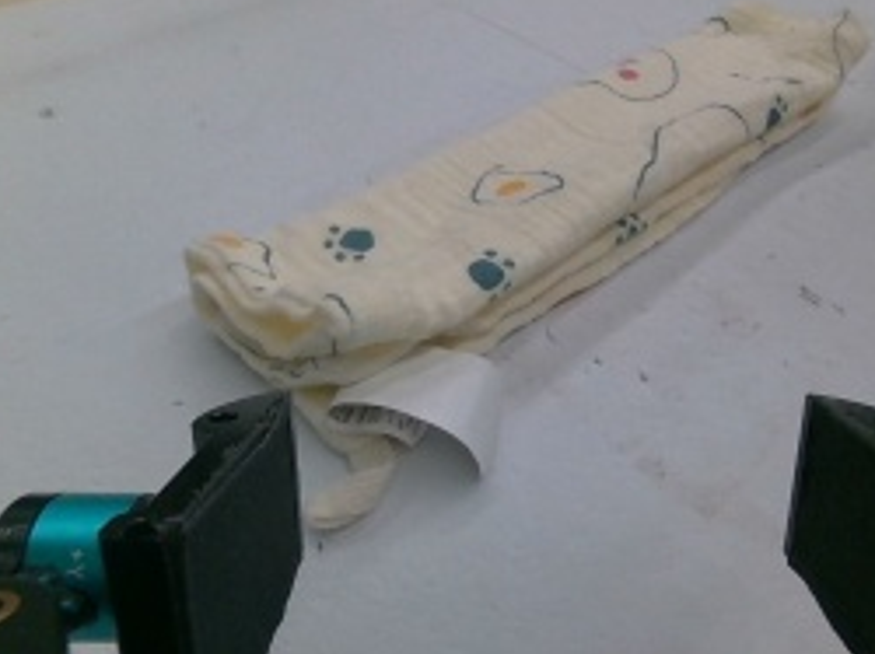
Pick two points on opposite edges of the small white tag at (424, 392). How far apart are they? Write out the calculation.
Physical size ≈ 2.6 cm
Opposite edges: (409, 443), (437, 350)
Size in pixels = √((437 - 409)² + (443 - 350)²) = 97 px
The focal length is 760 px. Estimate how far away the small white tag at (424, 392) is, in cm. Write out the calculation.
Depth = focal length · physical size / size in pixels = 760 · 2.6 / 97 = 20.4 cm
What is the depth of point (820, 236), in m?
0.28
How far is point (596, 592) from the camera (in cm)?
17.5
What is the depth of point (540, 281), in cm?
22.0
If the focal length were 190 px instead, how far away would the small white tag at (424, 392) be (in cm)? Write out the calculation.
Depth = focal length · physical size / size in pixels = 190 · 2.6 / 97 = 5.1 cm
